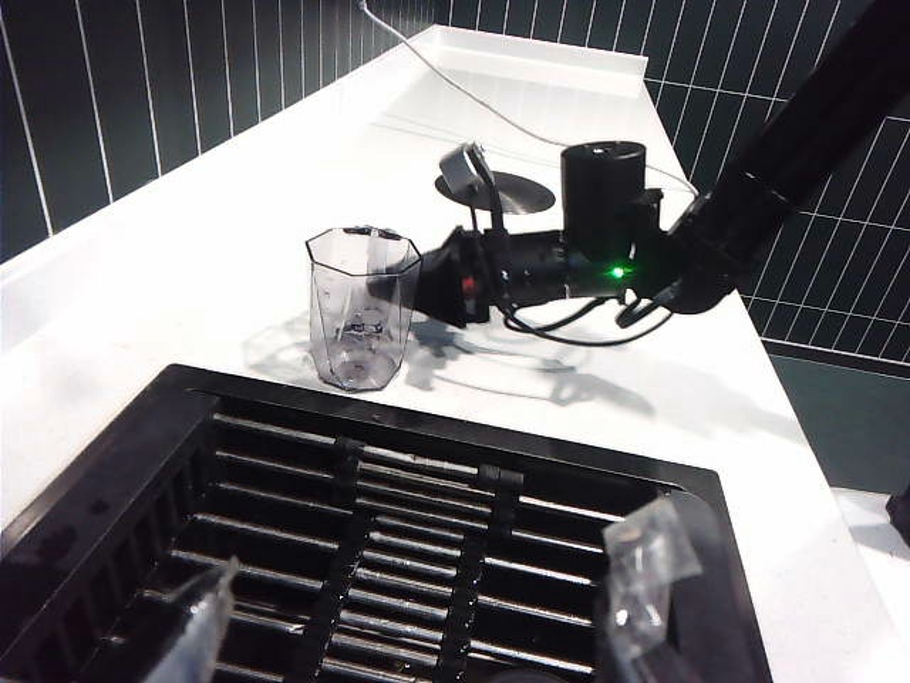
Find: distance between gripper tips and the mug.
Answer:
35.5cm
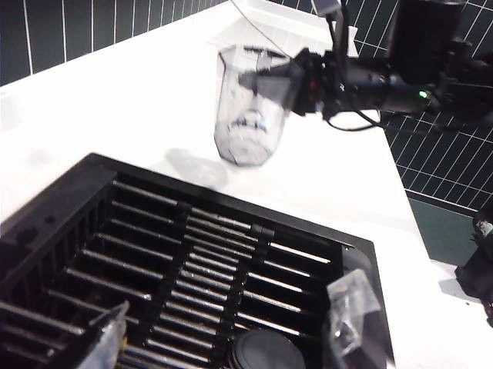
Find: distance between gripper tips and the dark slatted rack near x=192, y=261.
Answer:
36.6cm
